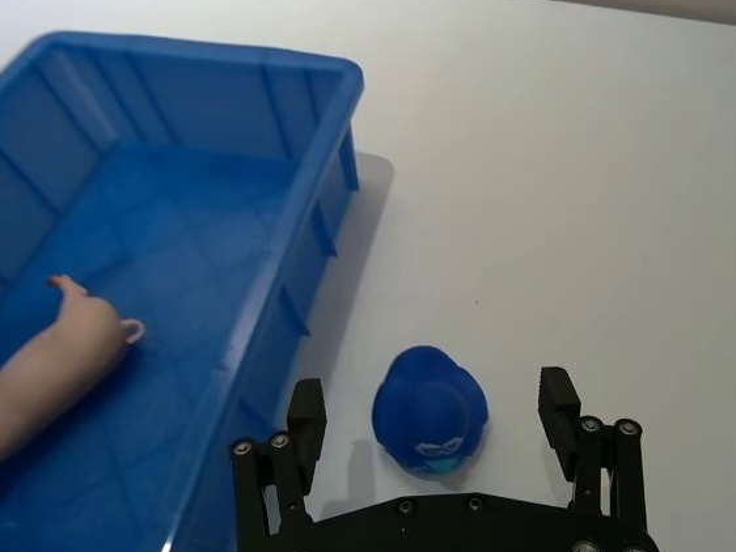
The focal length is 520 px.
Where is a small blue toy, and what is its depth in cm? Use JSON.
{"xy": [430, 406], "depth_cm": 18.9}
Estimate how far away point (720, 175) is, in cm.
30.9
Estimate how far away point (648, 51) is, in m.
0.378
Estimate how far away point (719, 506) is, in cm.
20.6
